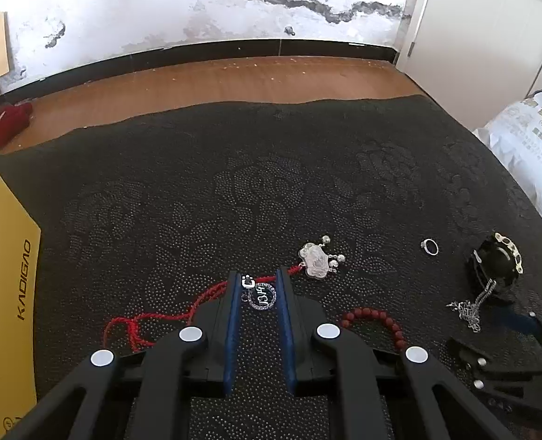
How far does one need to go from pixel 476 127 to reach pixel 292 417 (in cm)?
156.8

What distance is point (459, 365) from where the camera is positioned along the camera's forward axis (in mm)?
193

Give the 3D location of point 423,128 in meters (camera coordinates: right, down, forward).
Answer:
(0.238, -0.138, 0.383)

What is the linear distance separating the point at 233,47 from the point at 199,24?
0.732 ft

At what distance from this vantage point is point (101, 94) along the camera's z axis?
1.08m

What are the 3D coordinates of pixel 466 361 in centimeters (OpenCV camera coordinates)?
(18.2, 13.2, 19.5)

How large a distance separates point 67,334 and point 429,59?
185.4 cm

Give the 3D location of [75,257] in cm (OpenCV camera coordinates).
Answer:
(-17.3, 3.6, 21.2)

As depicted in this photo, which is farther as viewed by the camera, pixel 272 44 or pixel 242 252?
pixel 272 44

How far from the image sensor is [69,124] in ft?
3.13

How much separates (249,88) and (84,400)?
129.1cm

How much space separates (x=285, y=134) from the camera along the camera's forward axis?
1.078ft

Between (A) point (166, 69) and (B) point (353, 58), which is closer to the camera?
(A) point (166, 69)

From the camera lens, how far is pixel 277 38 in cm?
130.4

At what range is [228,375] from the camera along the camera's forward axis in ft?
0.23

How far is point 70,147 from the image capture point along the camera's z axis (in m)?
0.29

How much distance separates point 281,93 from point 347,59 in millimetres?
666

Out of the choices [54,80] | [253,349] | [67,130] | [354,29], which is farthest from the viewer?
[354,29]

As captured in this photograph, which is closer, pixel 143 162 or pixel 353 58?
pixel 143 162

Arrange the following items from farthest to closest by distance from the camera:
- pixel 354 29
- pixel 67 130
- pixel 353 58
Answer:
1. pixel 353 58
2. pixel 354 29
3. pixel 67 130

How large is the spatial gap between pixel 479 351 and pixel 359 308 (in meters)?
0.13

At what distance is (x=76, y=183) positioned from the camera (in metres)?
0.26

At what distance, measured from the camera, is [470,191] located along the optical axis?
31.8 centimetres
